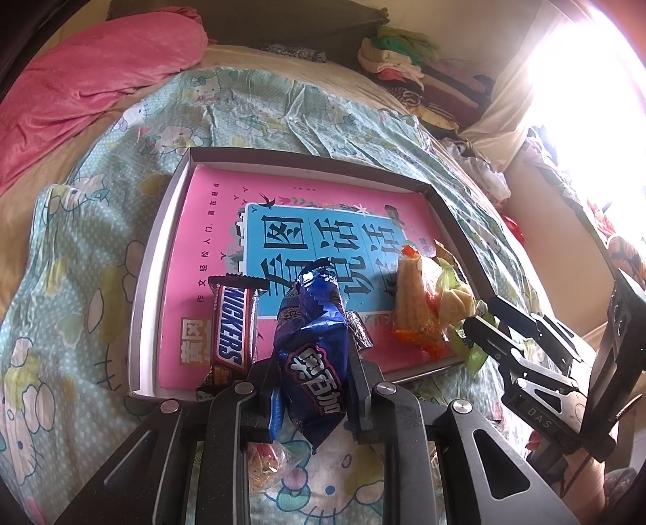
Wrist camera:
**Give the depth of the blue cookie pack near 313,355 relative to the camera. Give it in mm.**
Around 80 millimetres.

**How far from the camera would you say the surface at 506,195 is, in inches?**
Around 42 inches.

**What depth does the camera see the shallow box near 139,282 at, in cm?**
Around 12 centimetres.

